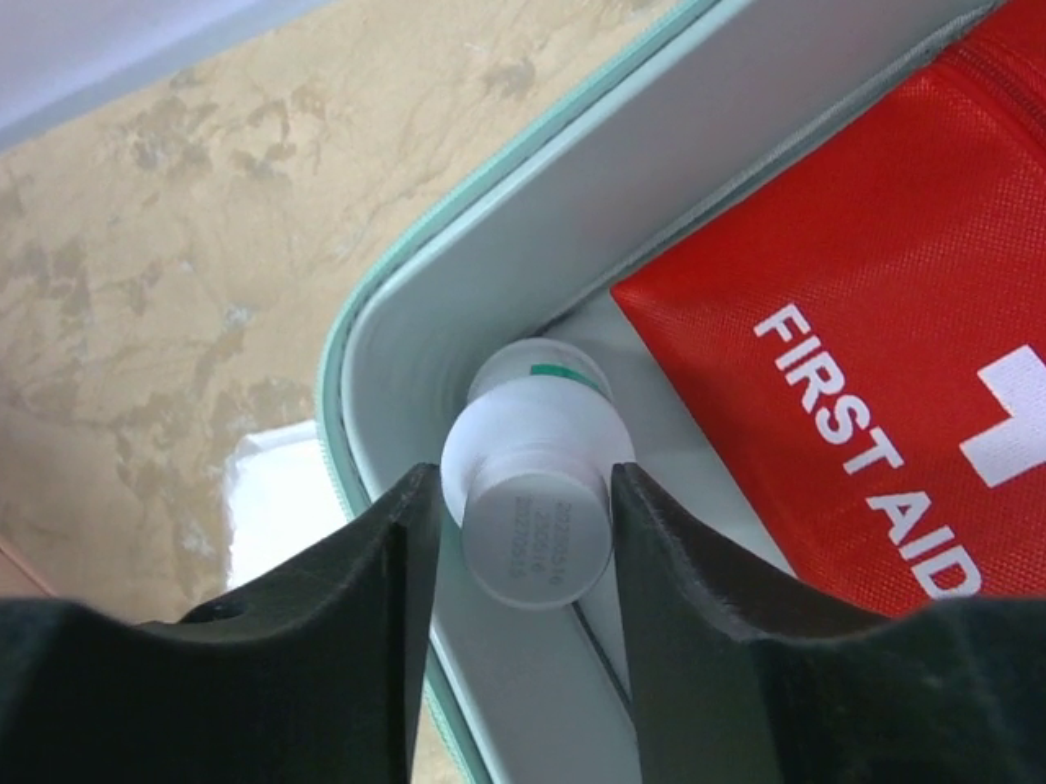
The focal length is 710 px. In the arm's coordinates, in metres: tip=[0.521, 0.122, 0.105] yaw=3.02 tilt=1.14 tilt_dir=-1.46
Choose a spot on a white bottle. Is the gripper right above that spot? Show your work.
White bottle: at (536, 445)
Where the gripper would land: (525, 476)
Error right in the picture ≈ 0.009 m
Error up in the picture ≈ 0.004 m
Picture right, in the arm's axes = (cos(yaw), sin(yaw)) = (cos(3.02), sin(3.02)) = (-0.993, 0.121)
Picture up, in the arm's axes = (-sin(yaw), cos(yaw)) = (-0.121, -0.993)
Move = error right × picture right + error up × picture up = 0.009 × (-0.993, 0.121) + 0.004 × (-0.121, -0.993) = (-0.009, -0.003) m
New position = tip + move = (0.521, 0.122) + (-0.009, -0.003) = (0.512, 0.119) m
Length of the move = √((-0.009)² + (-0.003)²) = 0.009 m
Lined up (within 0.02 m)? 0.009 < 0.02, so yes
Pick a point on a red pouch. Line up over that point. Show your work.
Red pouch: at (925, 327)
Where the gripper would land: (525, 476)
Error right in the picture ≈ 0.079 m
Error up in the picture ≈ 0.036 m
Picture right, in the arm's axes = (cos(yaw), sin(yaw)) = (cos(3.02), sin(3.02)) = (-0.993, 0.121)
Picture up, in the arm's axes = (-sin(yaw), cos(yaw)) = (-0.121, -0.993)
Move = error right × picture right + error up × picture up = 0.079 × (-0.993, 0.121) + 0.036 × (-0.121, -0.993) = (-0.083, -0.026) m
New position = tip + move = (0.521, 0.122) + (-0.083, -0.026) = (0.438, 0.096) m
Length of the move = √((-0.083)² + (-0.026)²) = 0.087 m
Lined up already (within 0.02 m)? 0.087 ≥ 0.02, so no
